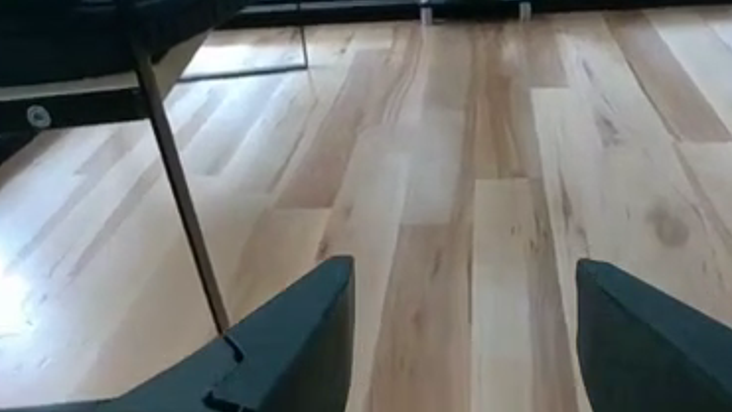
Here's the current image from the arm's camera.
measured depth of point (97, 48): 20.4cm.
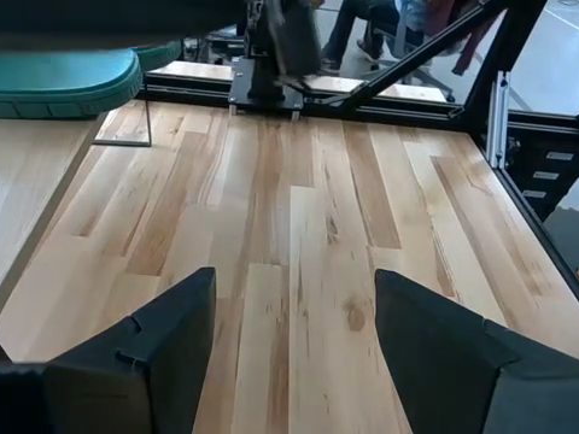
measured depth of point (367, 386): 34.3cm.
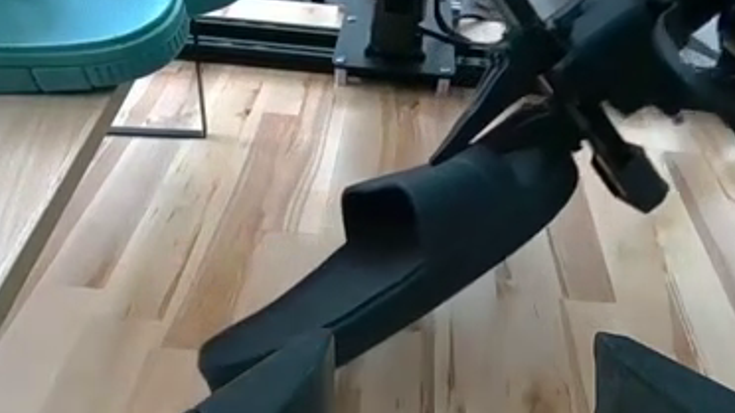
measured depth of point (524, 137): 35.1cm.
